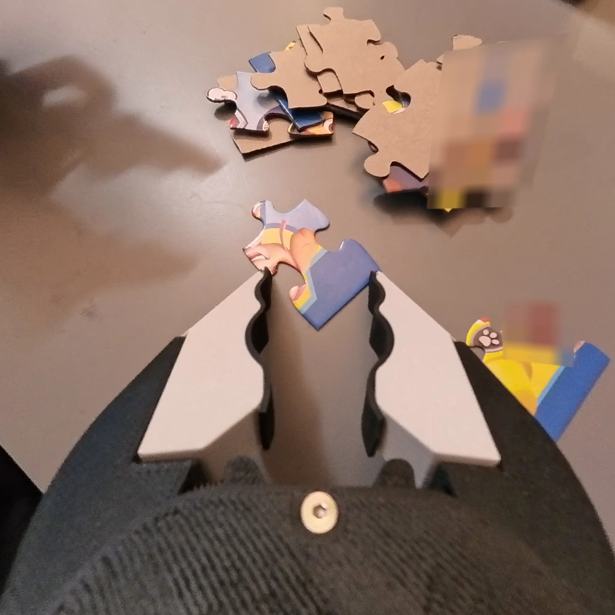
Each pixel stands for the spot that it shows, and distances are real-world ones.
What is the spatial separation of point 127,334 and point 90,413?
0.037 meters

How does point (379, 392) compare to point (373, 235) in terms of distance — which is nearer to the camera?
point (379, 392)

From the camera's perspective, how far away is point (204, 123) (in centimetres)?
18.1

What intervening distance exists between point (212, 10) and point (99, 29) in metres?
0.074

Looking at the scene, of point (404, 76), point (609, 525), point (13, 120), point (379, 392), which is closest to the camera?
point (379, 392)

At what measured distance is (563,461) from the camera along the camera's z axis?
6.0 centimetres

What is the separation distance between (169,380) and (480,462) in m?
0.073

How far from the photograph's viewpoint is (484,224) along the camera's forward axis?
16.0 cm

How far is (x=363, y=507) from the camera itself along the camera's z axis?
51 mm

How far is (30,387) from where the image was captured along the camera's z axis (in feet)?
0.486

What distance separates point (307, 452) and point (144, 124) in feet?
0.658

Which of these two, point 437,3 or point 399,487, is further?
point 437,3

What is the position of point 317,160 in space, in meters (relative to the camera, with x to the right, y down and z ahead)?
(0.006, -0.084, 0.173)

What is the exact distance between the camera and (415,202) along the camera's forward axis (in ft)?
0.539

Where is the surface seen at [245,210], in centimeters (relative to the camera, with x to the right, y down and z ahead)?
(-3.3, -5.3, 16.7)

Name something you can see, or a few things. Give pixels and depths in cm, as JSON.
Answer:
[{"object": "grey table", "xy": [114, 290], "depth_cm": 15.8}]

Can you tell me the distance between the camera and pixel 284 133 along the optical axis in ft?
0.573

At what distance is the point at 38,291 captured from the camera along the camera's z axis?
15.9cm
